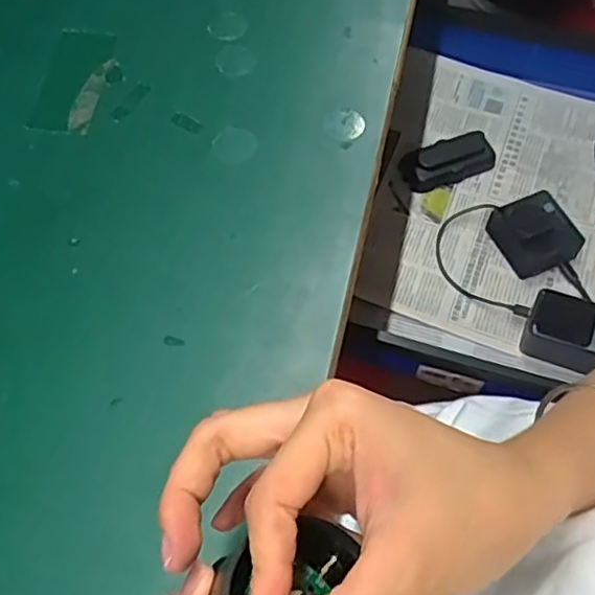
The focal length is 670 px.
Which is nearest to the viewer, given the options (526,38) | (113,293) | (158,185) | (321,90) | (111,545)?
(111,545)

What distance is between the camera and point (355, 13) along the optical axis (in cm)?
53.7

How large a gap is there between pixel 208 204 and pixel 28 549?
0.739ft

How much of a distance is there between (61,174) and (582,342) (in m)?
0.48

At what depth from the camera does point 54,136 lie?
469 millimetres

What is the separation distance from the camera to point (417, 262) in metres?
0.72

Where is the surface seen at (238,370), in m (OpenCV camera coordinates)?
(-0.033, 0.041, 0.379)

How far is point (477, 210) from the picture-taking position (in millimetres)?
745

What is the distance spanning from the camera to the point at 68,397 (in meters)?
0.37

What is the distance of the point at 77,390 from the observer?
0.37 m

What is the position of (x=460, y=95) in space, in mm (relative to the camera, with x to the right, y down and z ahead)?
(203, -251, 831)

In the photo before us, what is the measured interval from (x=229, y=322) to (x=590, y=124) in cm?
62.7

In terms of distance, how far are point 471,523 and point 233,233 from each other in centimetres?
26.0

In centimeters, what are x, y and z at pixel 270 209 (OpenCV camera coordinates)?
(-1.8, -5.8, 43.9)

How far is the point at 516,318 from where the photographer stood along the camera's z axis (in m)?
0.67

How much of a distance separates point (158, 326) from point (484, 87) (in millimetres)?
609

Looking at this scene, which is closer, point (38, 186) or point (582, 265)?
point (38, 186)

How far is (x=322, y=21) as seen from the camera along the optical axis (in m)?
0.53

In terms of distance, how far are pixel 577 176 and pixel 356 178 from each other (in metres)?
0.44

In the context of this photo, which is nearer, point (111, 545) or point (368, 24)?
point (111, 545)

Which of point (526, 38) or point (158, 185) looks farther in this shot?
point (526, 38)

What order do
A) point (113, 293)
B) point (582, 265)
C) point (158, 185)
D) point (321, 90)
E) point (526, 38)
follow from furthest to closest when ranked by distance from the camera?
point (526, 38) > point (582, 265) > point (321, 90) > point (158, 185) > point (113, 293)

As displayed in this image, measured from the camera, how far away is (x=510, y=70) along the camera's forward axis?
849mm
